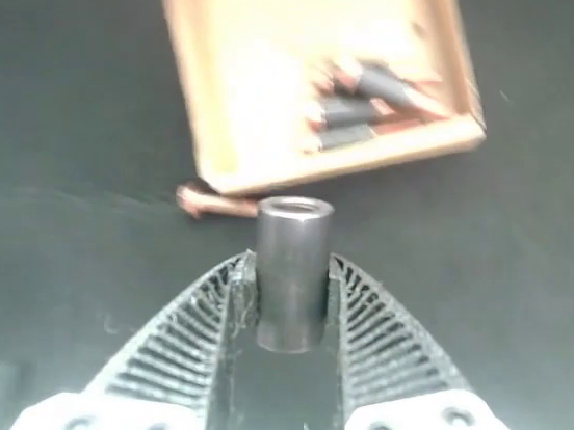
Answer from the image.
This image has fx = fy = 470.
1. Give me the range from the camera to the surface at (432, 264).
about 11.3 inches
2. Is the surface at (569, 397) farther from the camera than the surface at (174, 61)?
no
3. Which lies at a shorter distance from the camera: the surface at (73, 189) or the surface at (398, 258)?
the surface at (398, 258)
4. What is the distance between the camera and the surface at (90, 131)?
about 13.5 inches
